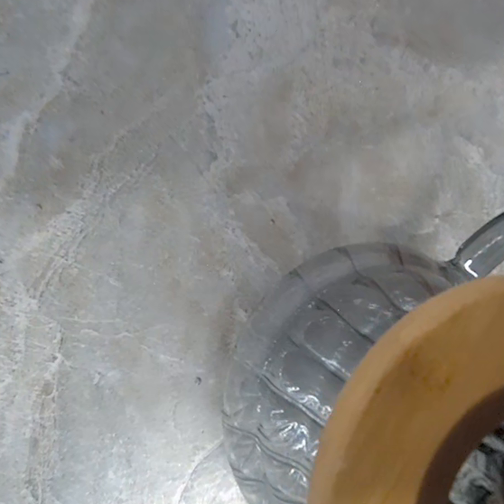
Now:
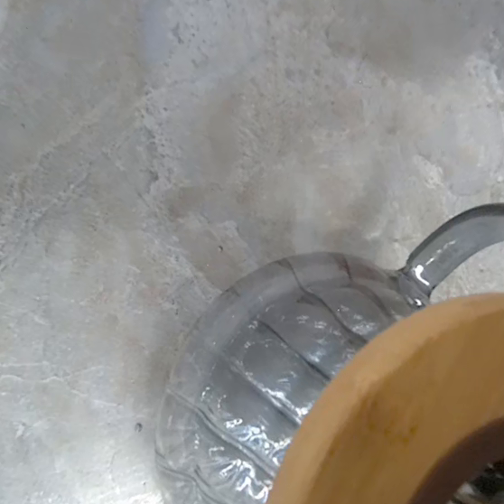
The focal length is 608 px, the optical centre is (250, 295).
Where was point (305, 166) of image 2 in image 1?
[351, 147]
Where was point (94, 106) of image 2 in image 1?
[162, 94]
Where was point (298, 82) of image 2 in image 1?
[345, 70]
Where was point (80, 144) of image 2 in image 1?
[150, 128]
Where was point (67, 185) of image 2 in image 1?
[138, 164]
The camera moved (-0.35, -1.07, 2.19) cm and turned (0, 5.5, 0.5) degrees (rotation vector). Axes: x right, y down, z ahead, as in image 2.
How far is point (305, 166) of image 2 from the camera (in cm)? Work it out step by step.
Match in image 1: (351, 147)
Lens distortion: small, but non-square pixels can throw off triangulation
Depth by eye: about 21.1 cm
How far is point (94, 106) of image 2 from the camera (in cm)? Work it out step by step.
Match in image 1: (162, 94)
Lens distortion: small, but non-square pixels can throw off triangulation
Depth by eye: about 18.5 cm
